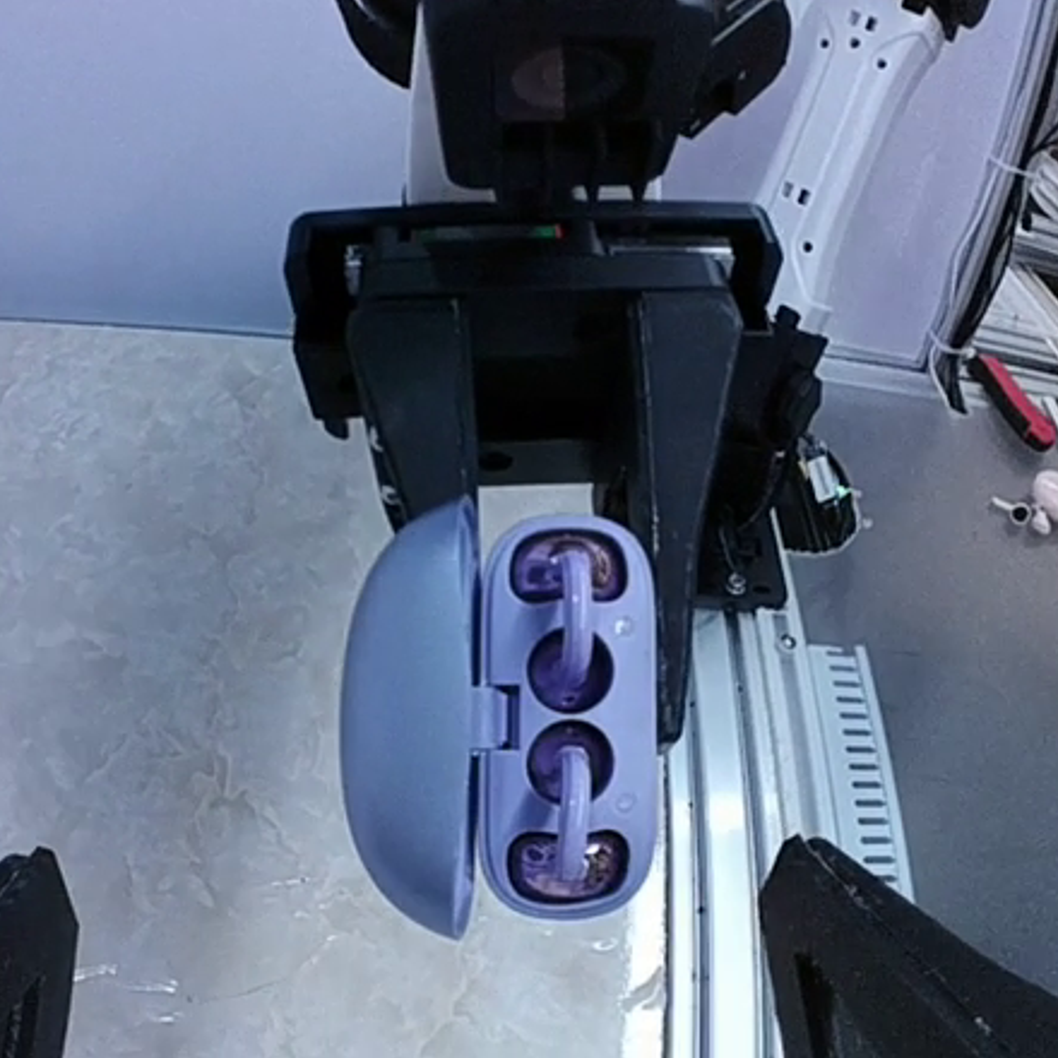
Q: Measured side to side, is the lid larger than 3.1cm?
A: no
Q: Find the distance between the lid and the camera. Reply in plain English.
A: About 10.5cm.
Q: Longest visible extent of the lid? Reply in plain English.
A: 5.4cm end to end.
